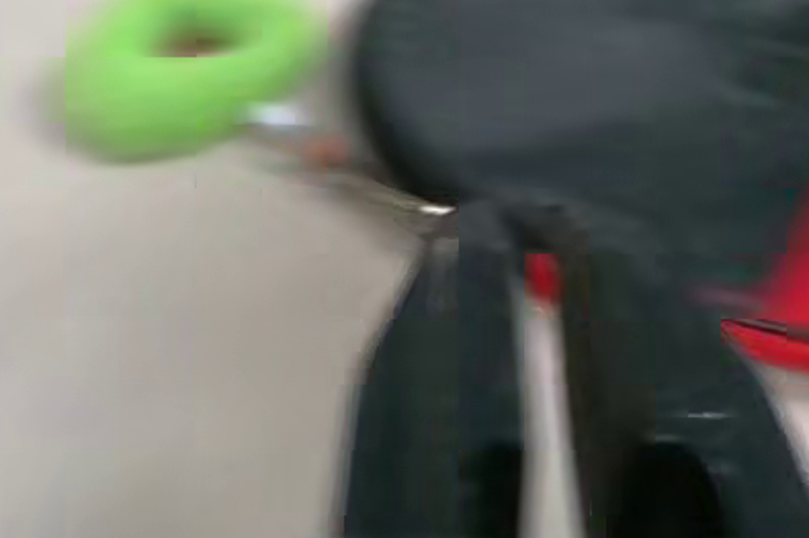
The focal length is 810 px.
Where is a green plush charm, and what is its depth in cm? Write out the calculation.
Position in the image: (164, 72)
Endpoints: (64, 68), (310, 68)
Apparent span = 310 - 64 = 246 px
Real span ≈ 7.2 cm
Distance from the camera = focal length · real span / apparent span = 810 · 7.2 / 246 = 23.7 cm
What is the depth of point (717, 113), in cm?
23.7
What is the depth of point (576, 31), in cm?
25.9
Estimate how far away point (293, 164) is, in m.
0.231
